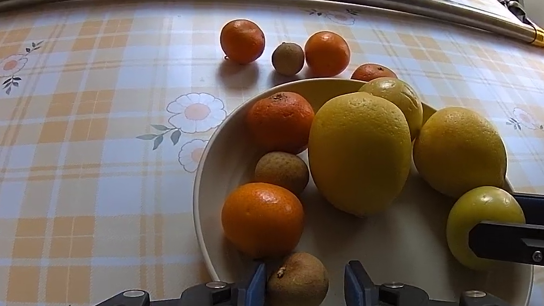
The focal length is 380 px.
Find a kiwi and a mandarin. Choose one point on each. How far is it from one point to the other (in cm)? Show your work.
Kiwi: at (298, 287), depth ~ 15.2 cm
Mandarin: at (261, 217), depth ~ 16.1 cm
Offset in the image plane ~ 3.3 cm
Depth offset = 16.1 - 15.2 = 0.9 cm
Straight-line distance = sqrt(offset in the image plane**2 + depth offset**2) = sqrt(3.3**2 + 0.9**2) = 3.4 cm
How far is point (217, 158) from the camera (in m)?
0.189
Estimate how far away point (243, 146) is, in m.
0.204
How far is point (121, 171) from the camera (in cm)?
19.8
